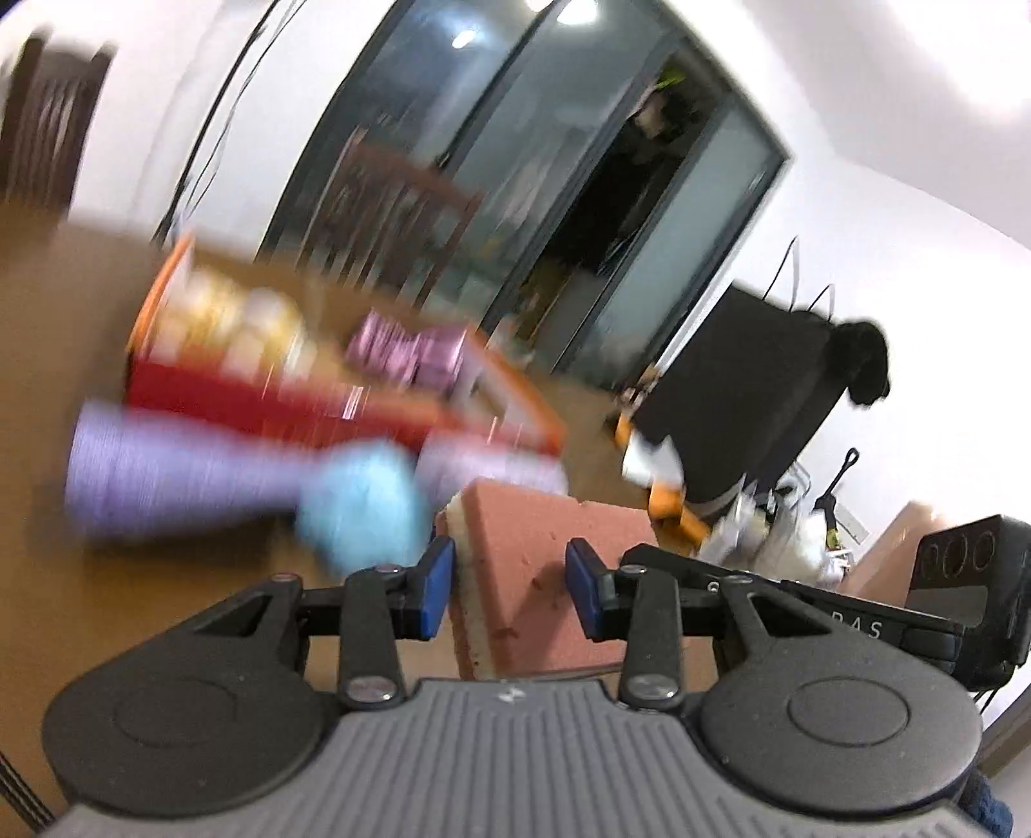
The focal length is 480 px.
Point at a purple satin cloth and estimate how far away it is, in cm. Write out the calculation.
Pixel: (427, 359)
Edges: (351, 340), (461, 361)
Size in pixels = √((461 − 351)² + (361 − 340)²) = 112 px
Real size ≈ 11.8 cm
Distance from the camera = focal length × real size ÷ size in pixels = 480 × 11.8 ÷ 112 = 50.6 cm
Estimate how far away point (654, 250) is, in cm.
249.5
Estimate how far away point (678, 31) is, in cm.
168.9
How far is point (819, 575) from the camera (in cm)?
49.9
